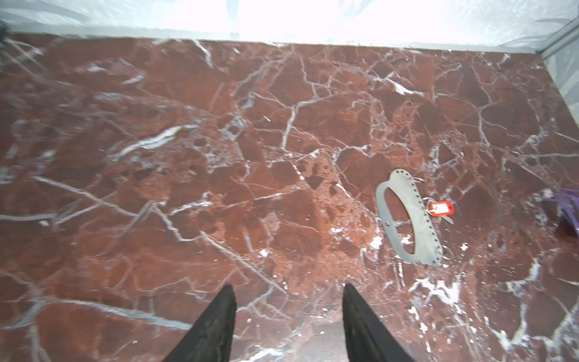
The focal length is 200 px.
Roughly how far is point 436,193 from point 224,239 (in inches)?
14.29

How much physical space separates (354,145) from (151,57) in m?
0.376

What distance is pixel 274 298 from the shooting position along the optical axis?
275mm

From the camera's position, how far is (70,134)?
0.292 metres

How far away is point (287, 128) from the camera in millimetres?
349

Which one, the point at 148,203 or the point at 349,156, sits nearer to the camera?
the point at 148,203

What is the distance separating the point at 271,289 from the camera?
27.7 centimetres

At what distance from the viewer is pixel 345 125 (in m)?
0.369

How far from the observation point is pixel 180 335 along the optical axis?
24.8 centimetres

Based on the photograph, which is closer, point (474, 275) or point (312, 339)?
point (312, 339)

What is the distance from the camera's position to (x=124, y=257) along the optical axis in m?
0.261

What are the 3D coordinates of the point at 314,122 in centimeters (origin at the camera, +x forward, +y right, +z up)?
(36.0, 4.6, 9.6)

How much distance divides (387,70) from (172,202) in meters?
0.462

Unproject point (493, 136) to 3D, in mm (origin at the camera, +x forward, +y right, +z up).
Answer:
(417, 421, 83)

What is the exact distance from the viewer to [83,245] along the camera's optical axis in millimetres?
258

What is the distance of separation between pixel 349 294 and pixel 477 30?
684 millimetres

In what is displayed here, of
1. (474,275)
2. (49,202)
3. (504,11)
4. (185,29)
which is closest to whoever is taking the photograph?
(49,202)

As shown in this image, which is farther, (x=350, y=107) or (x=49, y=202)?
(x=350, y=107)

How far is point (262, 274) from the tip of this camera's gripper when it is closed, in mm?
202

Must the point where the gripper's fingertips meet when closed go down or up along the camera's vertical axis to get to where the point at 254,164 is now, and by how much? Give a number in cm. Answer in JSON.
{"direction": "up", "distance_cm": 7.3}

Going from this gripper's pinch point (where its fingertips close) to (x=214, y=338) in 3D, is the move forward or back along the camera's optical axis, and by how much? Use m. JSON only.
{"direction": "back", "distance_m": 0.023}

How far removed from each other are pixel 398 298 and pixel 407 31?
0.513 m

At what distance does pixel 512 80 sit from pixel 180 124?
72.4 cm

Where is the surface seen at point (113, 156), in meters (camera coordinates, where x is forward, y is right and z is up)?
(0.293, -0.253, 0.032)

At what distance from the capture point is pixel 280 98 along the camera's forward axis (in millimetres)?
363

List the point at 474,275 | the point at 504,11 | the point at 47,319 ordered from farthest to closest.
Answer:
the point at 504,11 → the point at 474,275 → the point at 47,319

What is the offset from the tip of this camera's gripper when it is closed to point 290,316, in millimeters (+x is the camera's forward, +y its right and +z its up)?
(177, 3, -119)
